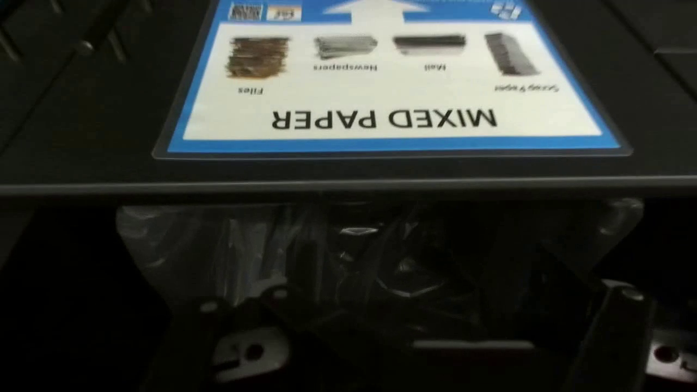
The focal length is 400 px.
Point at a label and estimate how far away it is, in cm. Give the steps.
Position in the image: (361, 75)
Edge pixels: (193, 77), (574, 77)
Apparent size = 574 − 193 = 381 px
Physical size ≈ 28.3 cm
Distance = focal length × physical size ÷ apparent size = 400 × 28.3 ÷ 381 = 29.7 cm
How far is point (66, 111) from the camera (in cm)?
26.3
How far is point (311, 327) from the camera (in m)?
0.09
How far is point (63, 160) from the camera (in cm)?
23.7
